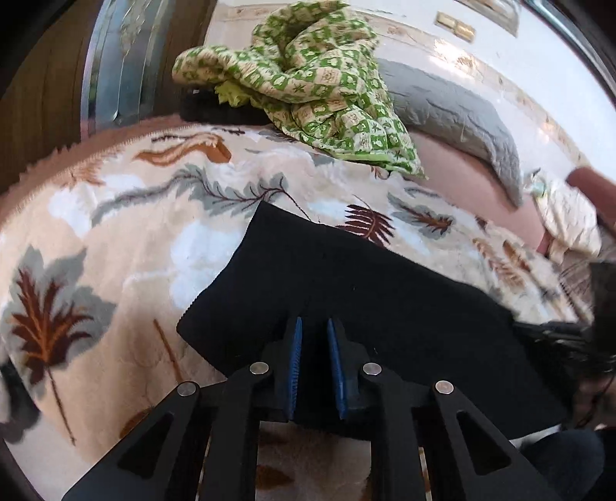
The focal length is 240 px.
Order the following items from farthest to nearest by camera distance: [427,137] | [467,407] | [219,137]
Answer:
[427,137] > [219,137] > [467,407]

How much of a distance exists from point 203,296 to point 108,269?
3.25 inches

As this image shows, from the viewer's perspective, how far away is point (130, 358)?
0.307 ft

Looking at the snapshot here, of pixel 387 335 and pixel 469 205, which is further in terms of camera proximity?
pixel 469 205

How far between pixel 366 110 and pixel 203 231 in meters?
0.531

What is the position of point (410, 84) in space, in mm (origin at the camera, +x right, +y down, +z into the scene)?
(291, -524, 507)

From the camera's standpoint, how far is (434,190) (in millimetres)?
612

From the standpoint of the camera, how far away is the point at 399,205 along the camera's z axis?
36.7 cm

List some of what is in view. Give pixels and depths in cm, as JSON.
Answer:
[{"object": "leaf-print blanket", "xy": [134, 250], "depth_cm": 13.7}, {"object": "grey pillow", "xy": [454, 112], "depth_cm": 47.4}, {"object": "green patterned quilt", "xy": [319, 77], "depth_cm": 37.2}]

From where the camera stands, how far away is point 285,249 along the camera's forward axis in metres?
0.150

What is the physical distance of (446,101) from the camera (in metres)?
0.479

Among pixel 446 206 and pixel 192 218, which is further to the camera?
pixel 446 206

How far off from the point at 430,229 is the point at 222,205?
0.972ft

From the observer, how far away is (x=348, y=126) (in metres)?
0.463

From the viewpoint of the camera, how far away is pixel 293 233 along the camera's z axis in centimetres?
16.1

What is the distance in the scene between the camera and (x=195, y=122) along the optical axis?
1.440 feet

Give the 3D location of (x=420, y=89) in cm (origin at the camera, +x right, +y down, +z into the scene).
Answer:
(31.5, -49.8, 49.5)

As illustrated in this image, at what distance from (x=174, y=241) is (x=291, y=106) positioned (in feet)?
1.696
